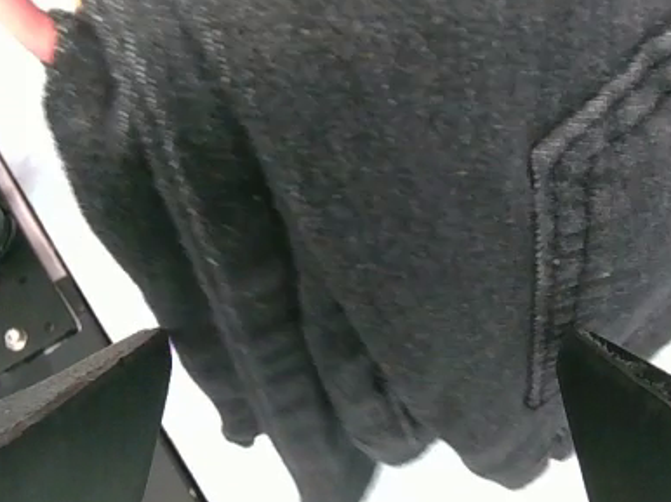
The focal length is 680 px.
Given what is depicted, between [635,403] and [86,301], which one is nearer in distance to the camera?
[635,403]

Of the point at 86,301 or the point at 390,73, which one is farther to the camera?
the point at 86,301

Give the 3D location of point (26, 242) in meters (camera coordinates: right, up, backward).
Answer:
(-0.215, 0.006, -0.484)

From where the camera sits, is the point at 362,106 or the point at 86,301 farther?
the point at 86,301

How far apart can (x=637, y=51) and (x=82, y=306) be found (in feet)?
1.42

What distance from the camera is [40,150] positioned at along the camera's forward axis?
0.53 meters

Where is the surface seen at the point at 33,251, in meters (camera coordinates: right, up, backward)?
(-0.210, 0.000, -0.483)

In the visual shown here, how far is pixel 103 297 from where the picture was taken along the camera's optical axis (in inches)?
18.75

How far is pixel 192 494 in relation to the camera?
41.9 cm

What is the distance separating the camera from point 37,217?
505mm

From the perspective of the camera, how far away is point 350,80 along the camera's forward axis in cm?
9.5

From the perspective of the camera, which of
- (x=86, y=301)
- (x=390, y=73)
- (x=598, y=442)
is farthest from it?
(x=86, y=301)

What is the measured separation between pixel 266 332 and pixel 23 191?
0.45 meters

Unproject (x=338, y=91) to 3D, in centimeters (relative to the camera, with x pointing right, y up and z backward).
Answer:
(0.0, 2.2, -9.5)

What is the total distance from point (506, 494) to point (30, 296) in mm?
340

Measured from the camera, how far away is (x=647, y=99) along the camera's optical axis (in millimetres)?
106

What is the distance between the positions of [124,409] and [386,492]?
32.4 centimetres

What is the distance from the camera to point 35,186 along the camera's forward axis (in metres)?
0.52

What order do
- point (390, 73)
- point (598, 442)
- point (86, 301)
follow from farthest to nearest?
point (86, 301), point (598, 442), point (390, 73)

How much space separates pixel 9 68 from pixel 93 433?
1.756 feet

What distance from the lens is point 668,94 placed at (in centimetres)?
10.7

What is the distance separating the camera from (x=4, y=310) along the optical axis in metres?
0.46

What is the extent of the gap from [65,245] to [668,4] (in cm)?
46.3
